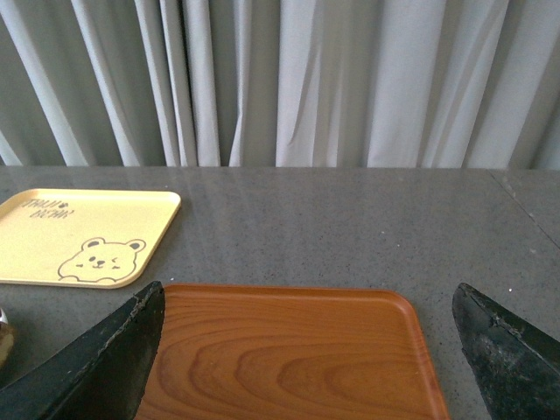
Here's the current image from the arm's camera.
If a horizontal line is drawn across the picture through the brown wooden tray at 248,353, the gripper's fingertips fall above it.
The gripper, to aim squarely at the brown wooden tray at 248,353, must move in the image down.
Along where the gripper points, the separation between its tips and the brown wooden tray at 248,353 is 0.156 m.
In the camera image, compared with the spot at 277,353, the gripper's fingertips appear higher.
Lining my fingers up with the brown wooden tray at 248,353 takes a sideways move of 0.041 m left.
